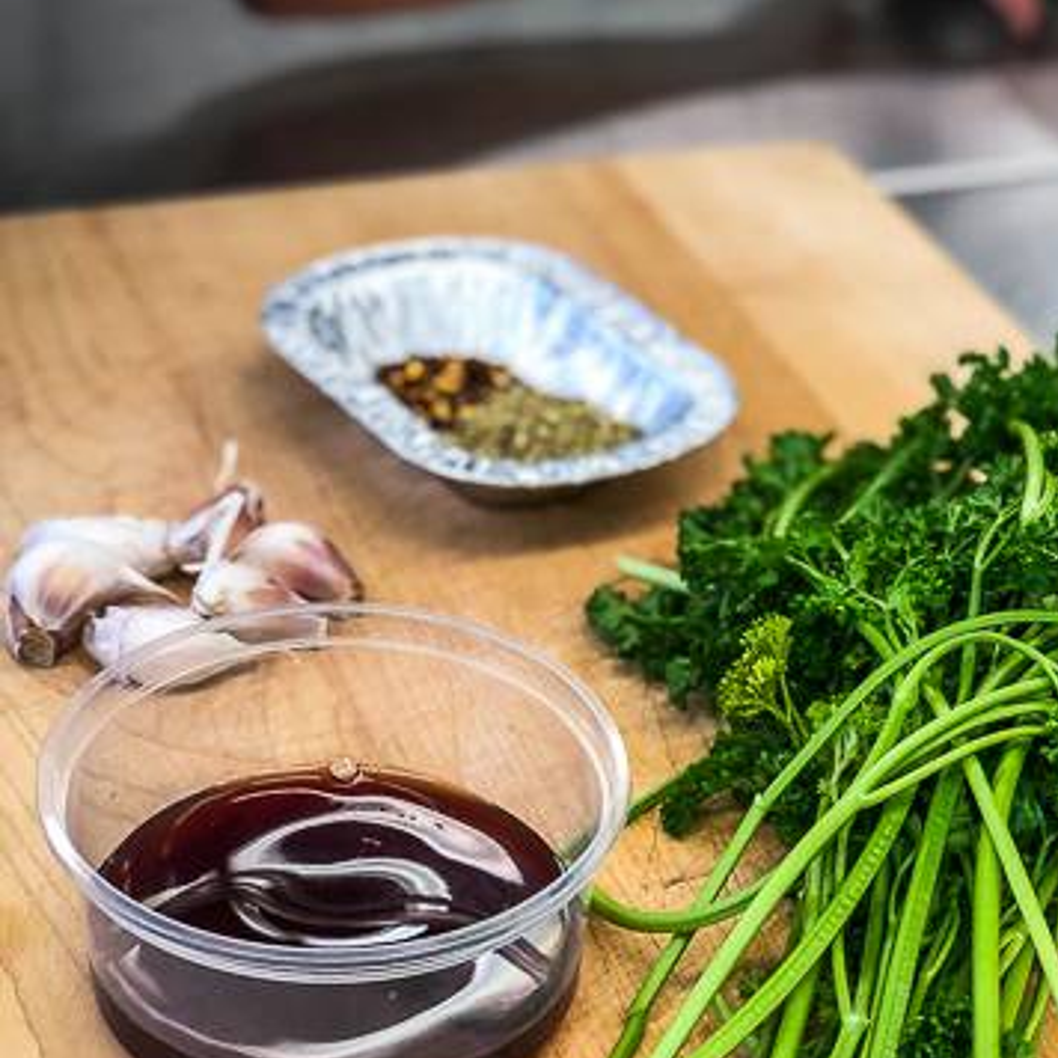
Give me the width of the garlic clove at x=147, y=628, please. Give it in centimeters. Tell me briefly.

Roughly 1.7 cm.

Give the depth of the clear plastic container at x=361, y=982 relative to the camera. Give it in centimeters. Tell me briefly.

Depth: 64.6 cm.

Checking: how far is the garlic clove at x=147, y=628 from my camera right now? Give it in centimeters. Tell me briefly.

75.5 cm.

